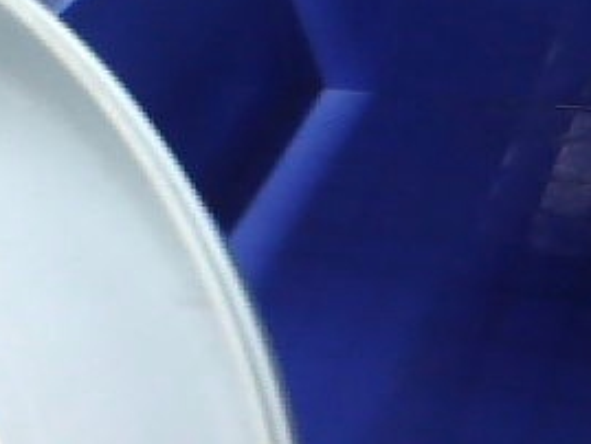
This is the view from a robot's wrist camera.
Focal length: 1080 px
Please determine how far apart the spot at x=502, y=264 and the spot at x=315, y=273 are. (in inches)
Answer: 3.8
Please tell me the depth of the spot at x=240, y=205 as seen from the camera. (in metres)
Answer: 0.626
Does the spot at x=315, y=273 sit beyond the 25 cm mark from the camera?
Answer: Yes
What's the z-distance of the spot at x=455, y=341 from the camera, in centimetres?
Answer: 52.1
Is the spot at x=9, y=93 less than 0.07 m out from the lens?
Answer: No
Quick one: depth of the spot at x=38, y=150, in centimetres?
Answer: 13.9
